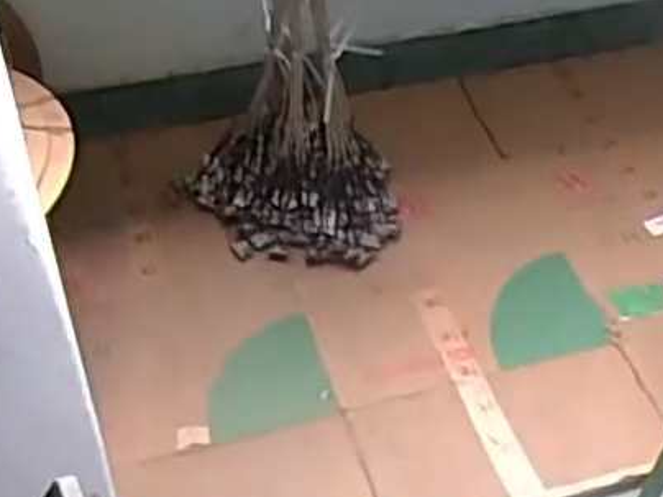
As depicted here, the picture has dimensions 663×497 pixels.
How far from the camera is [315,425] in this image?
1552 millimetres

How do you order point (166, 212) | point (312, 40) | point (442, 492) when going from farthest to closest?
1. point (166, 212)
2. point (312, 40)
3. point (442, 492)

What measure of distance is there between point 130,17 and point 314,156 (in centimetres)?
41.7

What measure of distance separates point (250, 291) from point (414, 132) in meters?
0.46

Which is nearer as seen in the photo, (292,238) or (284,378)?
(284,378)

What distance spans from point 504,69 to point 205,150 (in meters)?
0.61

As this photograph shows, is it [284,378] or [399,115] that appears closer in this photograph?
[284,378]

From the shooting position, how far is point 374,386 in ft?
5.24

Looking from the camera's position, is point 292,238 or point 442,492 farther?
point 292,238

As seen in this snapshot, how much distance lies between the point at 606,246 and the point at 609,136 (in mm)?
324

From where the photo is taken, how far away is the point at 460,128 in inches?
79.29

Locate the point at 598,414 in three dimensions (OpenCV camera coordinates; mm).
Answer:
(409, 254, 1602)

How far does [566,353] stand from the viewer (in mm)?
1645

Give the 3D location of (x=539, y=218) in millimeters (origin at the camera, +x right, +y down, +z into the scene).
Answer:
(376, -54, 1896)

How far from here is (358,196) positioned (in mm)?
1847

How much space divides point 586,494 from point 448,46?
929 mm

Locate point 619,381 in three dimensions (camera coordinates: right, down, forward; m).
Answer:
(0.446, 0.206, 1.618)

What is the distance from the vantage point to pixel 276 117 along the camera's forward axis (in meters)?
1.83

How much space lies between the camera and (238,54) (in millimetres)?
2011

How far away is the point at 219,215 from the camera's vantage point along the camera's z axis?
6.100 ft

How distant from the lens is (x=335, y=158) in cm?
177.6

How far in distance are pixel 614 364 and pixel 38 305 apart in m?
1.13

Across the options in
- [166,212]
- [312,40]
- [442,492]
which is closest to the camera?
[442,492]
